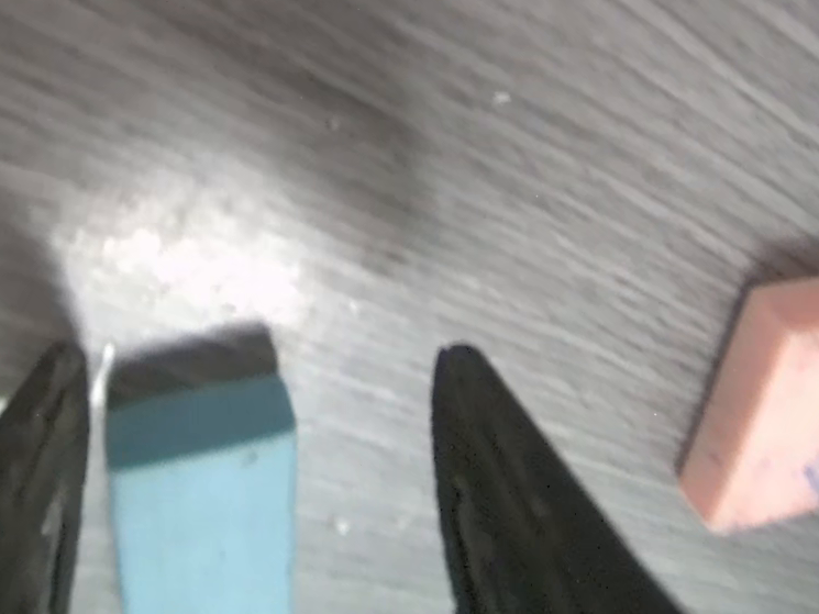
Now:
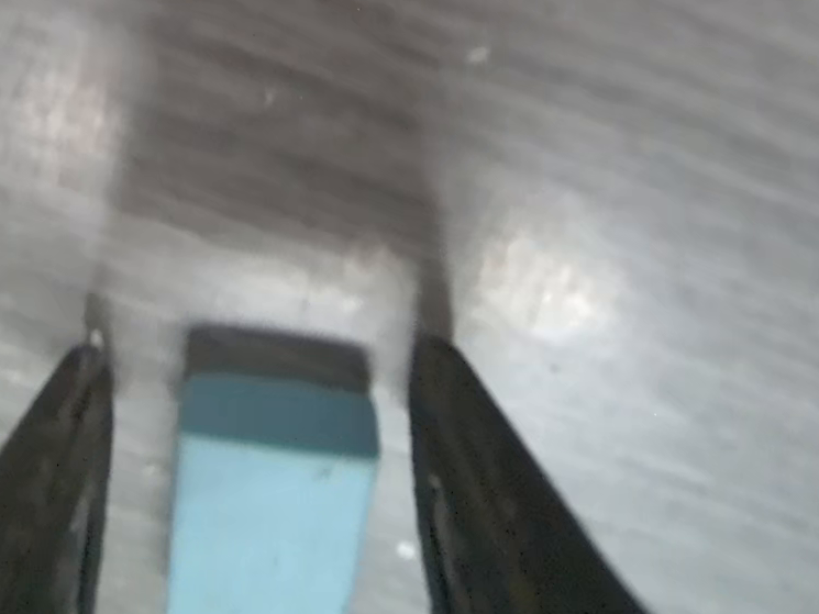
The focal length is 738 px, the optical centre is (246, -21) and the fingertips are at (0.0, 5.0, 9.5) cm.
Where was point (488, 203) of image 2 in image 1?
[478, 217]
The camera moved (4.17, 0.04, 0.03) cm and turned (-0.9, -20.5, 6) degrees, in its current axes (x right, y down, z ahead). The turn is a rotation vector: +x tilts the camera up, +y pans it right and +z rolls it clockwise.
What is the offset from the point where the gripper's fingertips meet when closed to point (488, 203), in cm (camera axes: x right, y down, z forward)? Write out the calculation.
Same point in image 1: (478, 217)
Lens distortion: small
With the camera's turn undone = (478, 217) rotated by (0.9, 20.5, -6) degrees = (850, 207)
Shift in x = 850 - 488 = 362 px
Pixels from centre = 850 - 246 = 604 px
Depth = (focal length × move right - pixels from centre × move ahead) / shift = (738 × 4.17 - 604 × 0.03) / 362 = (3077.46 - 18.12) / 362 = 3059.34 / 362 = 8.5 cm
Right of the camera ≈ 2.8 cm
Down from the camera ≈ 2.4 cm
From the fingertips = (right, down, depth) - fingertips = (2.8, 2.4, 8.5) - (0.0, 5.0, 9.5) = (2.8, -2.6, -1.0) cm
Would closing now pinch that exact spot? no
